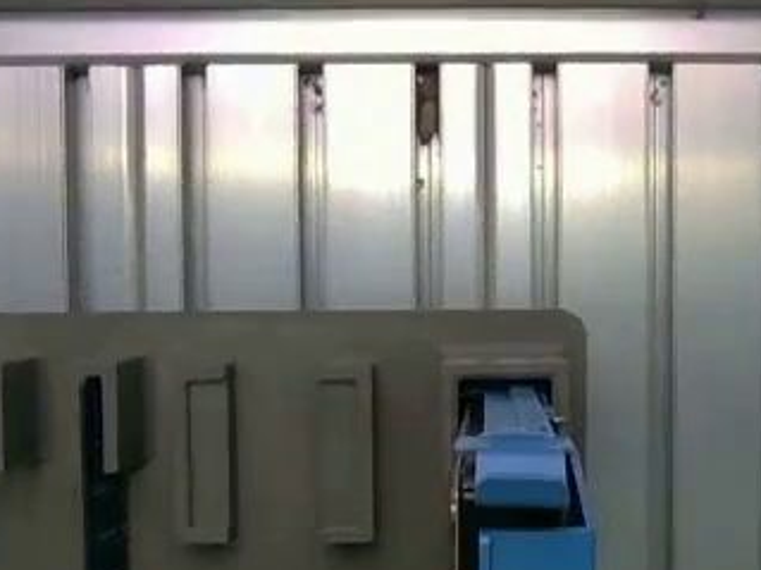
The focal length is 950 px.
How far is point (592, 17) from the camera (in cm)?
32.6
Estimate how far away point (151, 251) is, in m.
0.325
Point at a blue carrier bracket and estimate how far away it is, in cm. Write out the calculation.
Pixel: (530, 475)
Edges: (477, 536), (593, 525)
Size in pixels = √((593 - 477)² + (536 - 525)²) = 117 px
Real size ≈ 2.1 cm
Distance = focal length · real size / size in pixels = 950 · 2.1 / 117 = 17.1 cm
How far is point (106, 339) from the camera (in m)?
0.316
